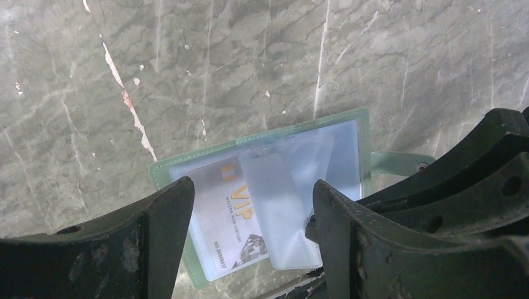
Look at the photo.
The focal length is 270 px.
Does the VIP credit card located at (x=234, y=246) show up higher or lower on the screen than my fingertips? Lower
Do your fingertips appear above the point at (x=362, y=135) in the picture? No
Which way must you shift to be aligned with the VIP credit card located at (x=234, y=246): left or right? Left
